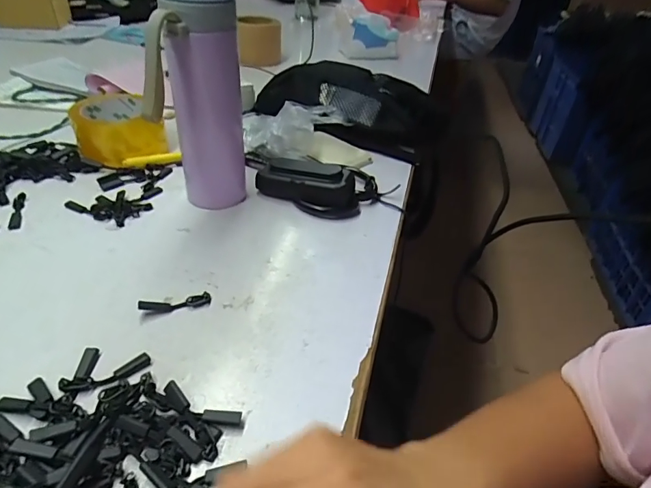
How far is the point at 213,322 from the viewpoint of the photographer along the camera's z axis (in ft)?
1.09

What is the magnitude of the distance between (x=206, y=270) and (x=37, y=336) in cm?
13.2

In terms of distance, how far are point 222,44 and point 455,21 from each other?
1704 millimetres

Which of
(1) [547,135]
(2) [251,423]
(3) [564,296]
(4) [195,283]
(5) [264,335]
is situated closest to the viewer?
(2) [251,423]

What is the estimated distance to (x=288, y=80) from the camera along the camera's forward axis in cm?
61.4

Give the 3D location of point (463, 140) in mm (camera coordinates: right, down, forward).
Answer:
(198, -149, 612)

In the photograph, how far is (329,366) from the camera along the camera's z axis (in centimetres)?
31.3

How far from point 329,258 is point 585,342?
165.9cm

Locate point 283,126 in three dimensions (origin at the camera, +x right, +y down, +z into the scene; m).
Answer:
(-0.052, -0.144, 0.522)

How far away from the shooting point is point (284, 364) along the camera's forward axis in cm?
30.8

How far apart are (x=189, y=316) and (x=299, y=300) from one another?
89 millimetres

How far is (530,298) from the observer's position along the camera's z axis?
1.74 meters

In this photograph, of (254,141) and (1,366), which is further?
(254,141)

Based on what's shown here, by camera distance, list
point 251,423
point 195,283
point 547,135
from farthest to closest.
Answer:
point 547,135
point 195,283
point 251,423

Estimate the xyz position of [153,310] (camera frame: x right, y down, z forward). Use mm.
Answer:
(-134, 52, 333)

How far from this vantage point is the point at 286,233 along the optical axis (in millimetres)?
430

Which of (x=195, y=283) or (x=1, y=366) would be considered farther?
(x=195, y=283)

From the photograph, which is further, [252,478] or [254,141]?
[254,141]

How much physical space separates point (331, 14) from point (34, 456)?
1.46 meters

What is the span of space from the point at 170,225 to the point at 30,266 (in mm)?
121

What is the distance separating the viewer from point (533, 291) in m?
1.73

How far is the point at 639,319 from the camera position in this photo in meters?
1.48

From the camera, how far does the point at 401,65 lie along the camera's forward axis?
1.08 metres
